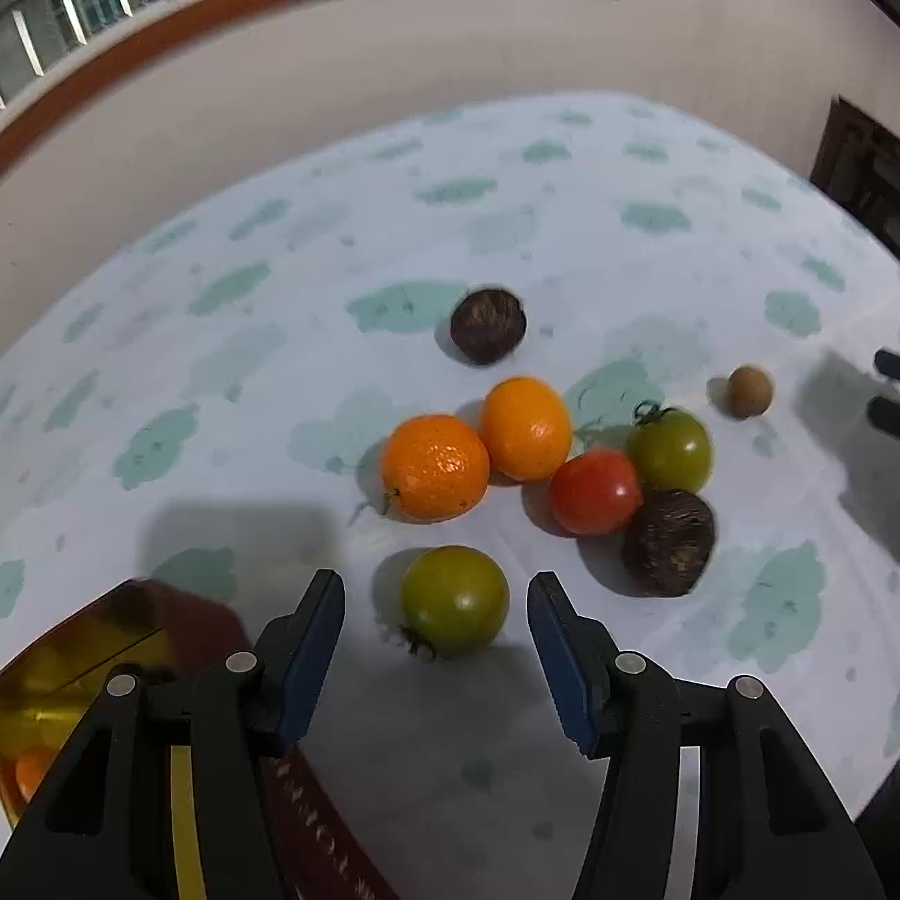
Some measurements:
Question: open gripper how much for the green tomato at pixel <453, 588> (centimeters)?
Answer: ~3.3 cm.

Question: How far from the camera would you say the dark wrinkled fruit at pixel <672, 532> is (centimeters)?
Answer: ~12.3 cm.

